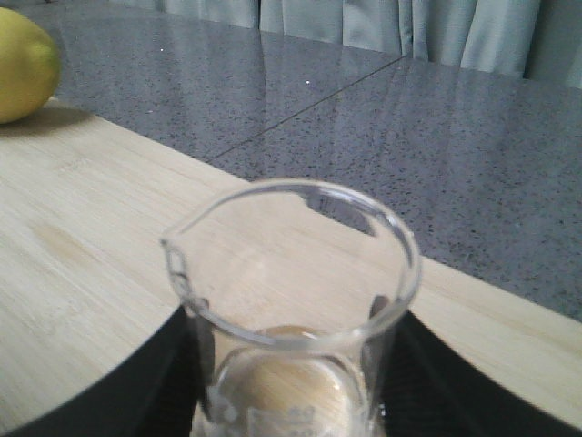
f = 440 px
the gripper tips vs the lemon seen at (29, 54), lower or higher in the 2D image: Lower
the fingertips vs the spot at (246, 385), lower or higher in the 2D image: Higher
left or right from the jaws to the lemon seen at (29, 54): Left
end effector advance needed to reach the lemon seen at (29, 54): 16.2 centimeters
